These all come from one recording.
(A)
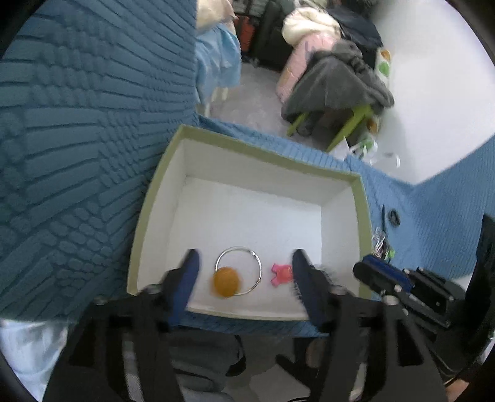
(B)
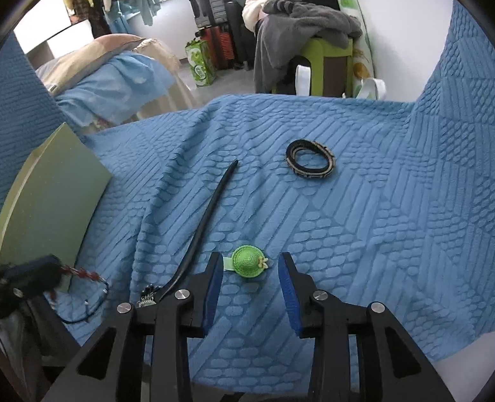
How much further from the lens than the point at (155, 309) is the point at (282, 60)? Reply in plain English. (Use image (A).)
The point at (282, 60) sits 110.0 cm further back.

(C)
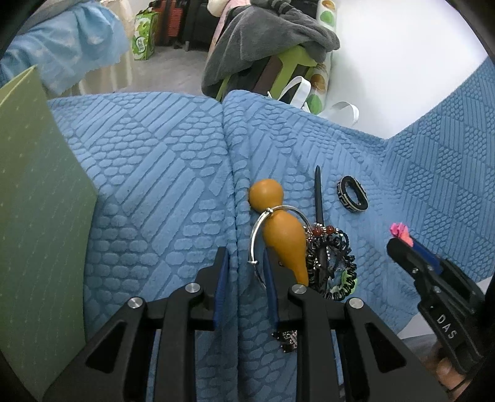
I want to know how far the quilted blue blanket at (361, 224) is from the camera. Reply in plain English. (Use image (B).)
The depth is 14.9 cm.

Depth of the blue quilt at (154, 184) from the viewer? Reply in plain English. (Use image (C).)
13.5 cm from the camera.

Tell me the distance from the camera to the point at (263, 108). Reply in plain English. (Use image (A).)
Depth: 104.7 cm.

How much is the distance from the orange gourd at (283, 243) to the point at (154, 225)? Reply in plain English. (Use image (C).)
About 8.9 cm, straight-line.

